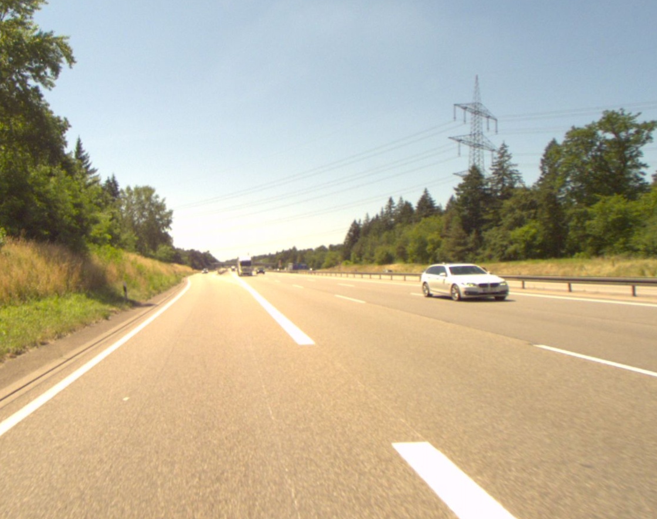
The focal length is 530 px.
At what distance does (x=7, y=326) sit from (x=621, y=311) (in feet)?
57.4

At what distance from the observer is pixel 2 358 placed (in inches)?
321

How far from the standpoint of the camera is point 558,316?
17148 millimetres

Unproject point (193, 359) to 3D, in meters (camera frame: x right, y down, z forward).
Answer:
(-2.55, 1.82, 9.38)

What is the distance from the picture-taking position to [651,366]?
369 inches

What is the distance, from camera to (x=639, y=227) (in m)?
93.0

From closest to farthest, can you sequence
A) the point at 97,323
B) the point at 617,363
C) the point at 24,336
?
the point at 617,363 < the point at 24,336 < the point at 97,323

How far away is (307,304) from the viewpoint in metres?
22.8

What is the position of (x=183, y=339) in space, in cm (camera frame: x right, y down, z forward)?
(-347, 185, 1195)

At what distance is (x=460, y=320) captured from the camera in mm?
16168

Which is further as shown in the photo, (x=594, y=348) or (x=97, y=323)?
(x=97, y=323)

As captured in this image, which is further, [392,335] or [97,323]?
[97,323]

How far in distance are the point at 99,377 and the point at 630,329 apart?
1196 cm

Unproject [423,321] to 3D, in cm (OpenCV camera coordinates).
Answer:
(238, 175, 1603)

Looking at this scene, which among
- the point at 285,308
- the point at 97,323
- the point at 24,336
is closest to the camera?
the point at 24,336

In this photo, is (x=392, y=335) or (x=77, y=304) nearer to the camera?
(x=392, y=335)

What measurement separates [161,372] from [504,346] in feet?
21.4

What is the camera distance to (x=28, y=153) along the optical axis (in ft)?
84.6

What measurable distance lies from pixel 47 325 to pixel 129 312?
654cm

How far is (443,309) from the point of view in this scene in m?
19.8

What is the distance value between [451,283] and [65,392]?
20638 mm

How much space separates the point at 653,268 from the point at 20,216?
184ft

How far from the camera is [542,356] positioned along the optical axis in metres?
10.2
